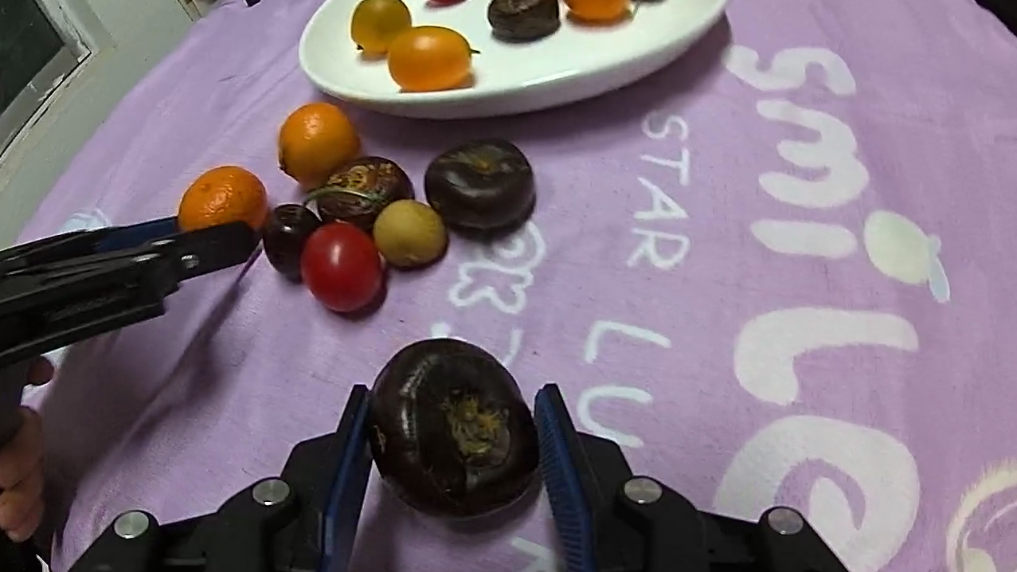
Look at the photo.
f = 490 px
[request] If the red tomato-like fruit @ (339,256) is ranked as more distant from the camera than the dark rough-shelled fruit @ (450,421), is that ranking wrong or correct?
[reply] correct
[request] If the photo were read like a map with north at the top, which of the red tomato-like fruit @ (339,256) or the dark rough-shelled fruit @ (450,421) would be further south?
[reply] the dark rough-shelled fruit
